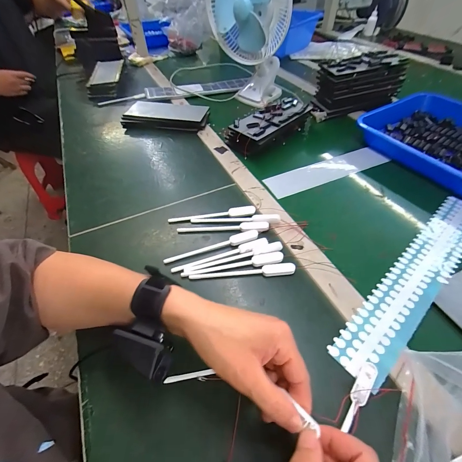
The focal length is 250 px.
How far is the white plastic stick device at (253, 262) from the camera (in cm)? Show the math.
Edges: (180, 275), (283, 256)
True size: about 14.8 cm
Size in pixels = sqrt((283 - 180)^2 + (275 - 256)^2) = 105 px
Depth = focal length * true size / size in pixels = 250 * 14.8 / 105 = 35.2 cm
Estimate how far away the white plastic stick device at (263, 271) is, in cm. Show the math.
Edges: (188, 278), (295, 268)
True size: about 15.0 cm
Size in pixels = sqrt((295 - 188)^2 + (278 - 268)^2) = 107 px
Depth = focal length * true size / size in pixels = 250 * 15.0 / 107 = 35.0 cm
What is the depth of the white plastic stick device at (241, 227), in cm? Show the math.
Edges: (177, 228), (269, 226)
True size: about 14.8 cm
Size in pixels = sqrt((269 - 177)^2 + (228 - 226)^2) = 92 px
Depth = focal length * true size / size in pixels = 250 * 14.8 / 92 = 40.2 cm
